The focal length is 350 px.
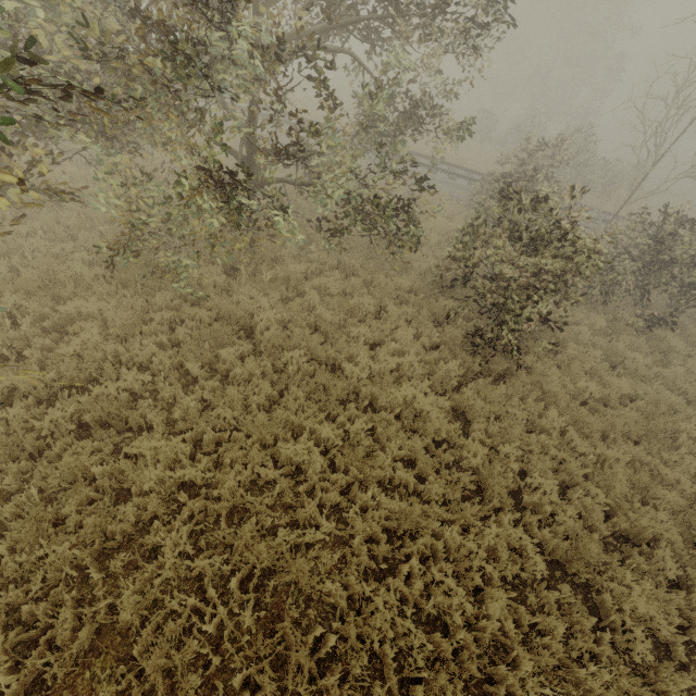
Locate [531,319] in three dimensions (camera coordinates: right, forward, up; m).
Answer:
(3.61, 6.86, 0.57)

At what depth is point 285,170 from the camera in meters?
14.1

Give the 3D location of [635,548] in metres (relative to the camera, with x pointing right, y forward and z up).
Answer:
(4.75, 5.75, -3.32)

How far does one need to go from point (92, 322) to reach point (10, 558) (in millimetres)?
4123

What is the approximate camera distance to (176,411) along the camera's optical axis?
583cm

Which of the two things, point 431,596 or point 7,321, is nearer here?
point 431,596

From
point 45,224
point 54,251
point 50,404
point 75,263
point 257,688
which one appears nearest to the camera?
point 257,688

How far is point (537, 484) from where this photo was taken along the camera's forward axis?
19.8ft

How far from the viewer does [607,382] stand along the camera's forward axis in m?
8.99

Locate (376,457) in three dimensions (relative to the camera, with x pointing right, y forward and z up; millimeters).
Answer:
(460, 5559, -1746)

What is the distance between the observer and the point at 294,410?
5.93 metres

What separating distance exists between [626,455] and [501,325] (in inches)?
143

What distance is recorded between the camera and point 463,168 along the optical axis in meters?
18.3

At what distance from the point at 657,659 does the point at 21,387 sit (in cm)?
989

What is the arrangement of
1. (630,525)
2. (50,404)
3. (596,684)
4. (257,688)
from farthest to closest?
(630,525), (50,404), (596,684), (257,688)

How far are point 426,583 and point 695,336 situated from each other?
12200 mm

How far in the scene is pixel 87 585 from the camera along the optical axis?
4.16m

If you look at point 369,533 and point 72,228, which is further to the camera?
point 72,228

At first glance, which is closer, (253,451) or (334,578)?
(334,578)

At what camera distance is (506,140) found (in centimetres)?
2652

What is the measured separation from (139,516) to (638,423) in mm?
9414

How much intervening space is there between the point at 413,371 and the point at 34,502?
21.3 feet

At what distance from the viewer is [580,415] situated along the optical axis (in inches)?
287
